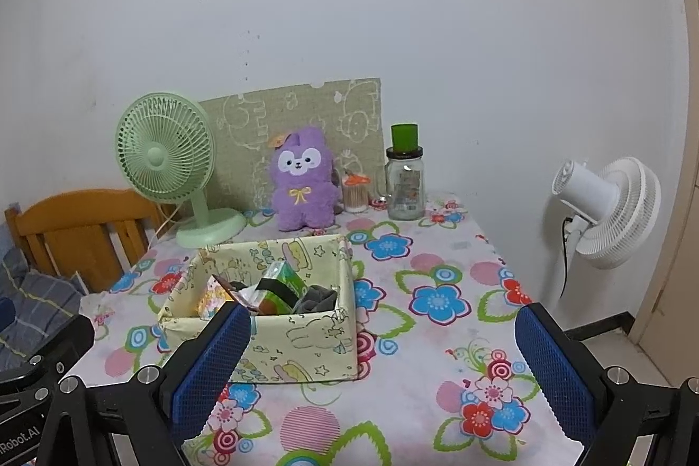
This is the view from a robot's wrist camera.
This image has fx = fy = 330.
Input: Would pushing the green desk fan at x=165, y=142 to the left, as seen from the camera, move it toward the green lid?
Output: no
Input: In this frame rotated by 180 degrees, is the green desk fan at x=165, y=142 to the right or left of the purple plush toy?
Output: right
